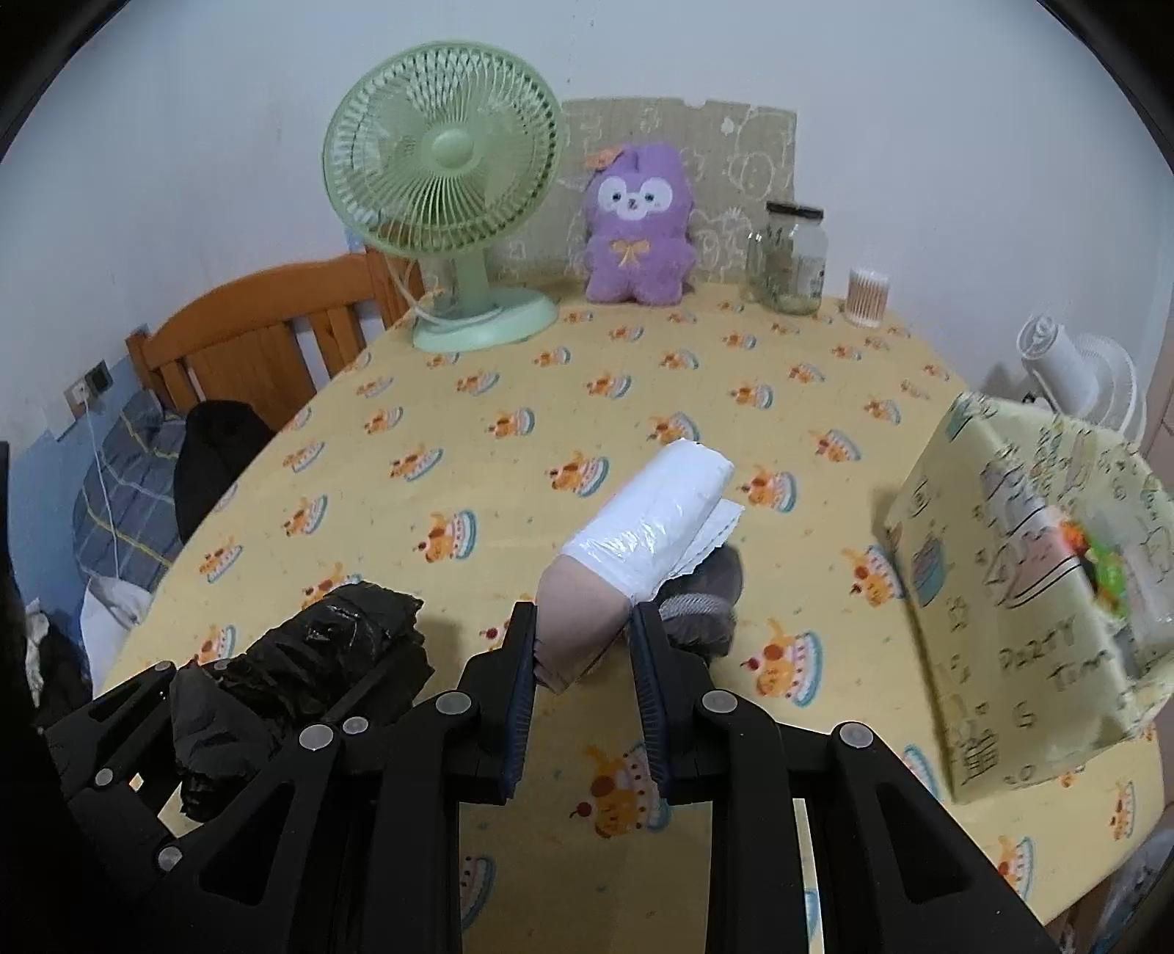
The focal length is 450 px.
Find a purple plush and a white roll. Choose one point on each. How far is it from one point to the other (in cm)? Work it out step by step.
Purple plush: pixel (637, 203), depth ≈ 44.8 cm
White roll: pixel (670, 518), depth ≈ 13.3 cm
Gap in the image plane ≈ 36.1 cm
Depth gap = 44.8 − 13.3 = 31.5 cm
Distance = √(gap in the image plane² + depth gap²) = √(36.1² + 31.5²) = 47.9 cm
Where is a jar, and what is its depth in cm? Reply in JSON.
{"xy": [789, 253], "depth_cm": 43.6}
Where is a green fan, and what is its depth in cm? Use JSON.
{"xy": [442, 147], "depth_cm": 26.8}
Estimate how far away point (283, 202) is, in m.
0.518
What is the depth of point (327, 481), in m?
0.298
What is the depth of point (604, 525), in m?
0.132
